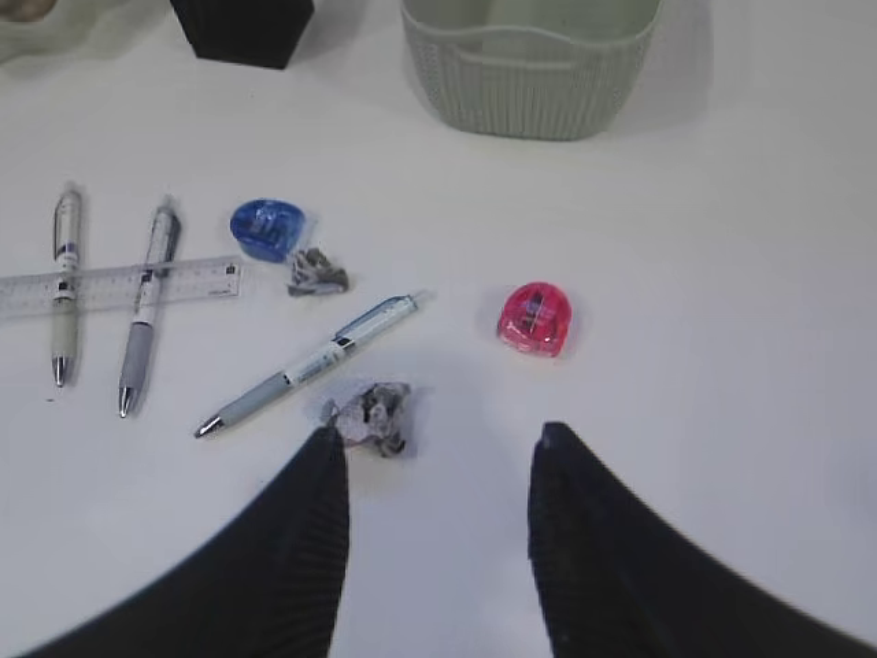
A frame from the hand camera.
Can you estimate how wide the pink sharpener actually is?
Approximately 3.6 centimeters
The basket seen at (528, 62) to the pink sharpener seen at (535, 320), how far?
Approximately 14.5 centimeters
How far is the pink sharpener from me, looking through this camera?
Approximately 36.5 centimeters
